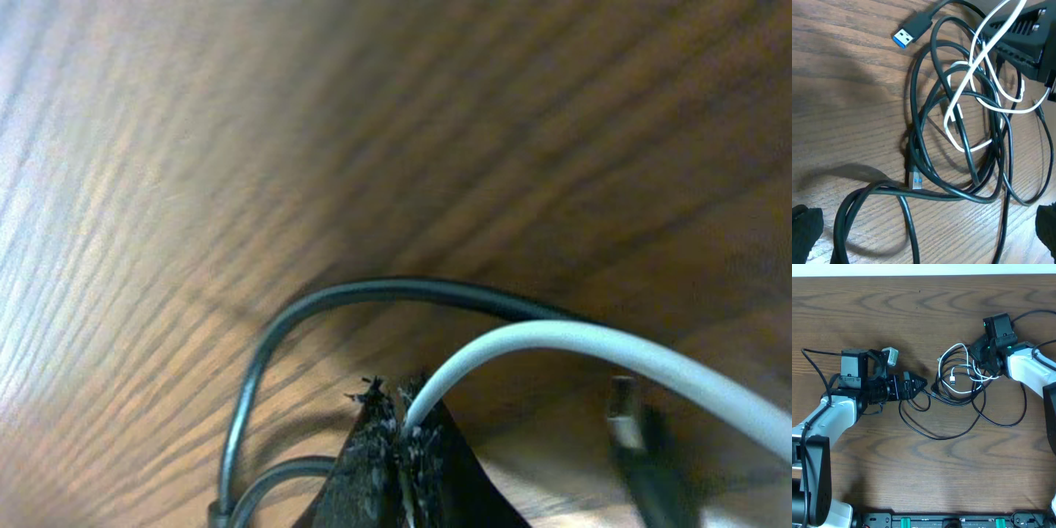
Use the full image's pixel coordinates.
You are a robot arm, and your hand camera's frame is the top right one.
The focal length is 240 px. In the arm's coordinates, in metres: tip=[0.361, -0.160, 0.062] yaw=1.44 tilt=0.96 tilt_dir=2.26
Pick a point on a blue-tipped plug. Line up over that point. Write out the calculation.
Blue-tipped plug: at (909, 34)
Where the gripper would land: (852, 203)
Error right in the image ≈ 0.038 m
Error up in the image ≈ 0.127 m
Image right, in the arm's axes = (cos(yaw), sin(yaw)) = (cos(1.44), sin(1.44)) = (0.130, 0.991)
Image up, in the arm's axes = (-sin(yaw), cos(yaw)) = (-0.991, 0.130)
Move = error right × image right + error up × image up = 0.038 × (0.130, 0.991) + 0.127 × (-0.991, 0.130) = (-0.121, 0.054) m
Goal = tip + move = (0.361, -0.160) + (-0.121, 0.054) = (0.240, -0.106) m
Length of the move = √((-0.121)² + 0.054²) = 0.133 m
Lined up already (within 0.02 m)? 0.133 ≥ 0.02, so no
